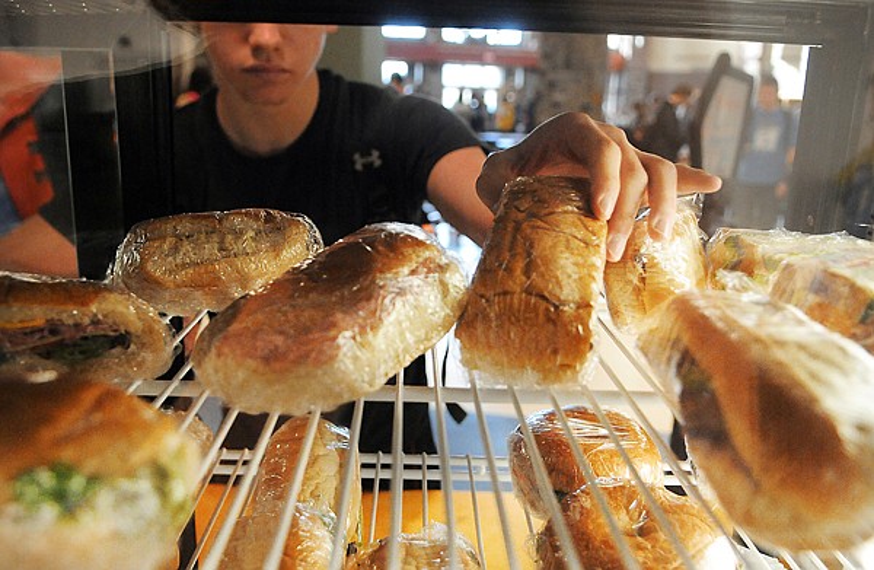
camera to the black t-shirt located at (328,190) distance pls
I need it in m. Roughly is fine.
about 1.7 meters
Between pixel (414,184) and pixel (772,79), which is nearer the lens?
pixel (772,79)
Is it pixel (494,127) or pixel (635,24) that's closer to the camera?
pixel (635,24)
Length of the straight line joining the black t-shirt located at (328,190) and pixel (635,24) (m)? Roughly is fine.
about 0.5 meters
